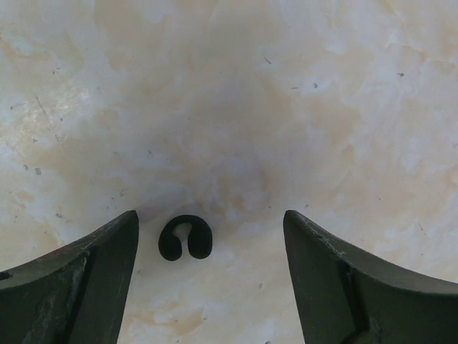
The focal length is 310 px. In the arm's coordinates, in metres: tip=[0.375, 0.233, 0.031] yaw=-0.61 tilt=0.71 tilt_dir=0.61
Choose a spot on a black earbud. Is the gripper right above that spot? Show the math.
Black earbud: pixel (200, 233)
Going straight down, the gripper lands at: (204, 208)
Gap right in the picture: about -0.003 m
Gap up in the picture: about -0.012 m
Picture right, in the arm's axes = (cos(yaw), sin(yaw)) = (cos(-0.61), sin(-0.61)) = (0.820, -0.573)
Picture up, in the arm's axes = (-sin(yaw), cos(yaw)) = (0.573, 0.820)
Move = gap right * picture right + gap up * picture up = -0.003 * (0.820, -0.573) + (-0.012) * (0.573, 0.820) = (-0.009, -0.008) m
New position = tip + move = (0.375, 0.233) + (-0.009, -0.008) = (0.366, 0.225) m
Distance to move = sqrt((-0.009)^2 + (-0.008)^2) = 0.012 m
Lined up (within 0.02 m)? 0.012 < 0.02, so yes
